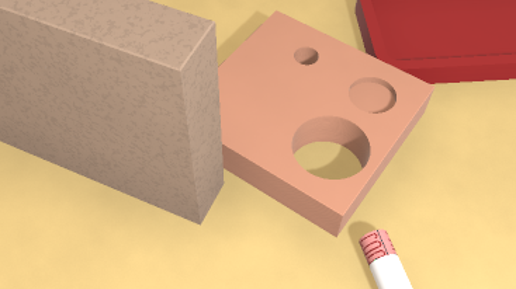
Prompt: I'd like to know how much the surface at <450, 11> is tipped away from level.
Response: 0°.

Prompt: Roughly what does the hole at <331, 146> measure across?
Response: 51 mm.

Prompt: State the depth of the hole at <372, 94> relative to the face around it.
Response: 6 mm.

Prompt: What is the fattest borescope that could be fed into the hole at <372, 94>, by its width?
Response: 33 mm.

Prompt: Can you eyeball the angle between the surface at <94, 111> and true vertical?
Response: 0°.

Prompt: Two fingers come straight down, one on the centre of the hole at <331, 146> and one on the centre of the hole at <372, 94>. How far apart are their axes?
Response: 55 mm.

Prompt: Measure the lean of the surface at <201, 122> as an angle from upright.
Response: 0°.

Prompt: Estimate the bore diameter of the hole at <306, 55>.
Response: 18 mm.

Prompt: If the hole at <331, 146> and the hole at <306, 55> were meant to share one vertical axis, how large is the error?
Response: 82 mm.

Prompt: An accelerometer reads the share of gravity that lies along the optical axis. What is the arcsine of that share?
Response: 54°.

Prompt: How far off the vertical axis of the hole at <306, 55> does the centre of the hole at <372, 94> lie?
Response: 57 mm.

